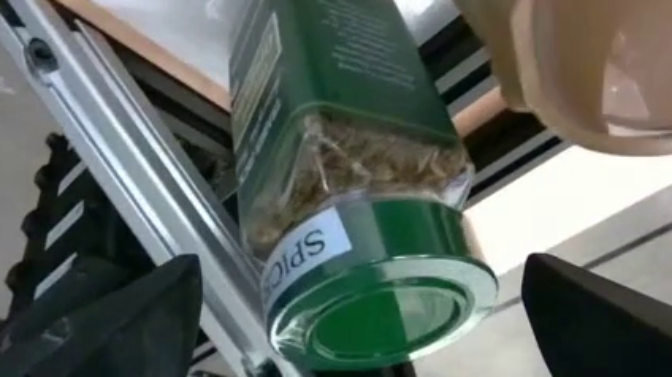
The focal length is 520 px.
[request] In terms of distance to the camera, which is greater: point (89,300) or point (287,260)? Answer in JSON.
[reply] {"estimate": "point (89,300)"}
[request] Camera distance of point (555,281)? (in m) Answer in JSON.
[reply] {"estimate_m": 0.096}
[request] How do point (121,274) and point (229,182) compare, which is closer to the camera? Answer in JSON.
[reply] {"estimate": "point (229,182)"}
[request] i need the depth for point (370,133)
(in m) Answer in JSON.
[reply] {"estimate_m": 0.108}
[request] Range to point (257,148)? (in m) Answer in JSON.
[reply] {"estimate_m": 0.121}
[request] Point (257,148) is how far from point (229,182)? (in m) Answer in JSON.
[reply] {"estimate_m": 0.070}
